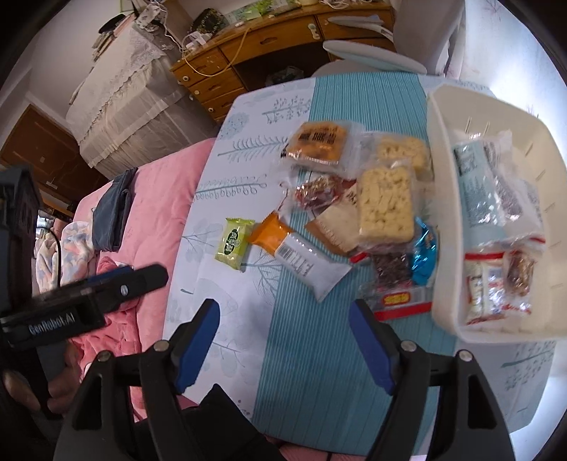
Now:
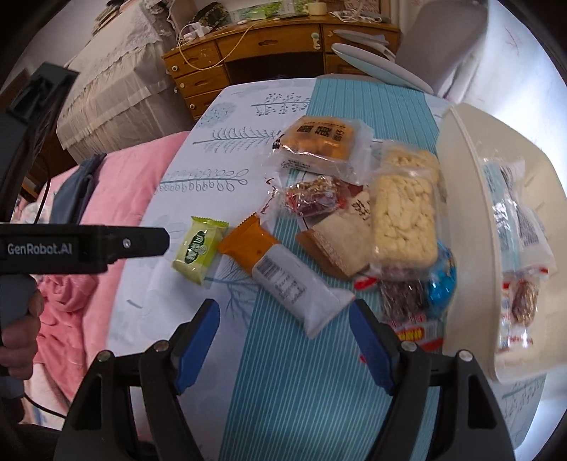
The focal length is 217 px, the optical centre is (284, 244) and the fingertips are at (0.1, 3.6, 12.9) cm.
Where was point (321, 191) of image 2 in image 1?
[320, 188]
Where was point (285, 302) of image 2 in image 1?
[299, 276]
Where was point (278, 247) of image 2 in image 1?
[292, 236]
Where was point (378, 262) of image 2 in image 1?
[365, 241]
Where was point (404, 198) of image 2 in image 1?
[383, 187]
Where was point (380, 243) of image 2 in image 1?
[363, 227]
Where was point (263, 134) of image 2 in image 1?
[275, 141]
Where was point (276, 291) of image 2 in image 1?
[293, 268]
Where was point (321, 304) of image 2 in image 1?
[325, 275]
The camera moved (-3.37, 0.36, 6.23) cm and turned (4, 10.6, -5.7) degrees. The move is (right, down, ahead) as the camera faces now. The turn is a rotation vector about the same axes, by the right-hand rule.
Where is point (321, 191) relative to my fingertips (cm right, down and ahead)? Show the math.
Match in image 1: (320, 188)
Lens distortion: small
With the camera's turn undone = (320, 188) rotated by (-4, -10.6, 5.7) degrees = (284, 206)
Parallax in x = 284 − 321 = -37 px
Pixels from centre = 284 − 284 = 0 px
Depth = (focal length × move right − pixels from centre × move ahead) / parallax = (217 × (-3.37) − 0 × 6.23) / (-37) = (-731.29 − 0) / (-37) = -731.29 / (-37) = 19.8 cm
Right of the camera ≈ 3.5 cm
Down from the camera ≈ -5.0 cm
Offset = (right, down, depth) − fingertips = (3.5, -5.0, 19.8) − (0.1, 3.6, 12.9) = (3.4, -8.6, 6.9) cm
Between the fingers? no
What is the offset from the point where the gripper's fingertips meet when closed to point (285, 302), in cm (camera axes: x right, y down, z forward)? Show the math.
Match in image 1: (299, 276)
Lens distortion: small
With the camera's turn undone = (299, 276) rotated by (-4, -10.6, 5.7) degrees = (255, 291)
Parallax in x = 255 − 285 = -30 px
Pixels from centre = 255 − 284 = -29 px
Depth = (focal length × move right − pixels from centre × move ahead) / parallax = (217 × (-3.37) − (-29) × 6.23) / (-30) = (-731.29 − (-180.67)) / (-30) = -550.62 / (-30) = 18.4 cm
Right of the camera = (x − centre x) × depth / focal length = (285 − 284) × 18.4 / 217 = 0.1 cm
Down from the camera = (y − centre y) × depth / focal length = (302 − 244) × 18.4 / 217 = 4.9 cm
Offset = (right, down, depth) − fingertips = (0.1, 4.9, 18.4) − (0.1, 3.6, 12.9) = (0.0, 1.3, 5.5) cm
Between the fingers? no
